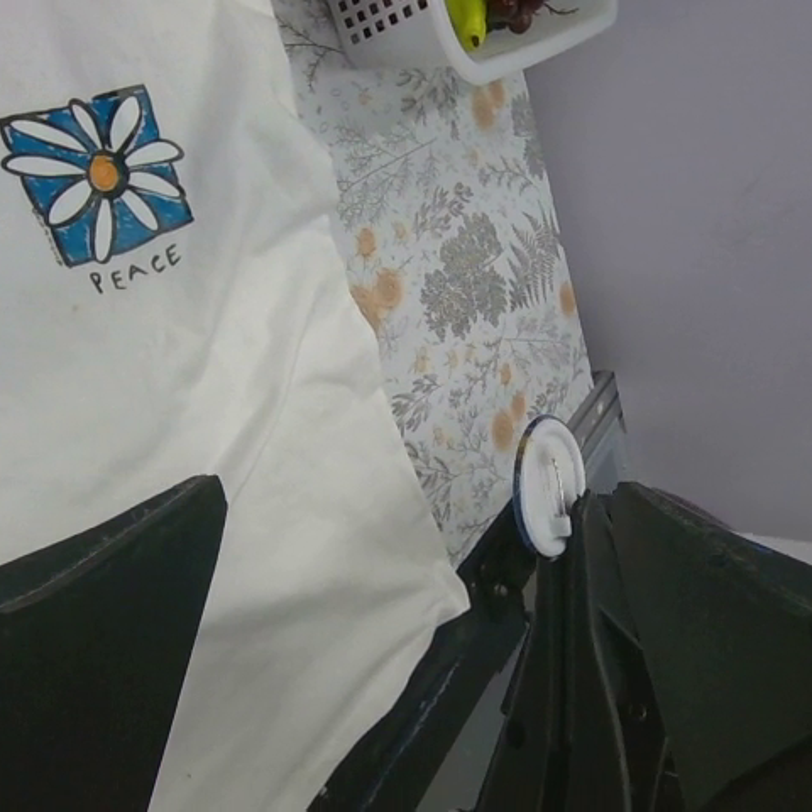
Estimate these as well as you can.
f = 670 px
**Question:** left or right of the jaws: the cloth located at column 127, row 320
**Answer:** Left

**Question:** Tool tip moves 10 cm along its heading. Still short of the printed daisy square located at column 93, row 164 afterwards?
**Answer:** Yes

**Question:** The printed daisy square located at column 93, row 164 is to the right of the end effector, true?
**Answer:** No

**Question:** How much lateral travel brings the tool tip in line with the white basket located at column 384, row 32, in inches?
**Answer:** 1.0 in left

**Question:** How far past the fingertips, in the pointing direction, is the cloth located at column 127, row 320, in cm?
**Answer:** About 16.2 cm

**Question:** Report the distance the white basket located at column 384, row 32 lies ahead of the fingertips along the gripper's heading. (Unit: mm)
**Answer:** About 379 mm

